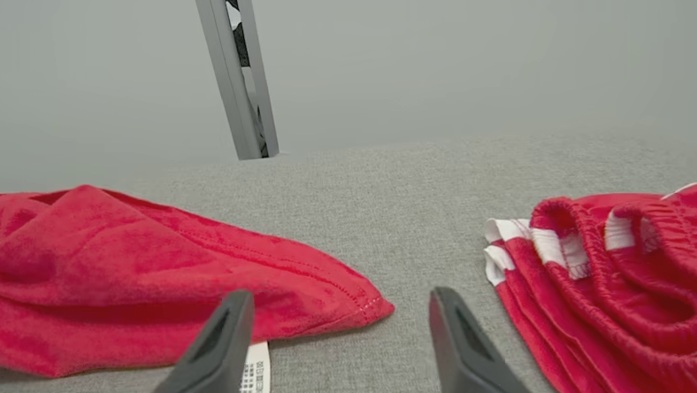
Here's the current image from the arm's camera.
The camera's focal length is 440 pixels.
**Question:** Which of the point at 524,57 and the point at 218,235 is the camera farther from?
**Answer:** point at 524,57

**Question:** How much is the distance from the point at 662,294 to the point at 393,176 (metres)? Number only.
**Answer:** 0.19

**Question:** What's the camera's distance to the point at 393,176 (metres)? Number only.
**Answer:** 0.33

